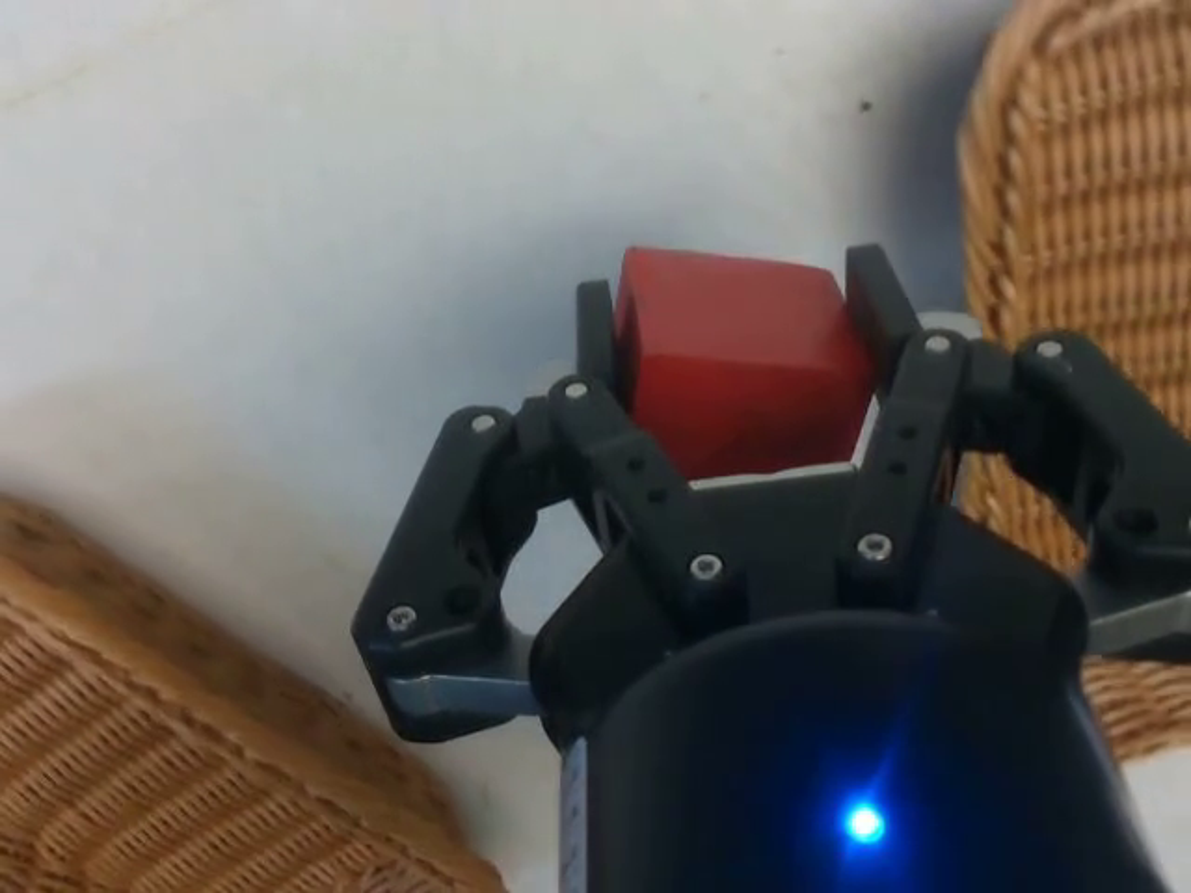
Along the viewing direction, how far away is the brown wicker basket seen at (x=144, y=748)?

44.4 cm.

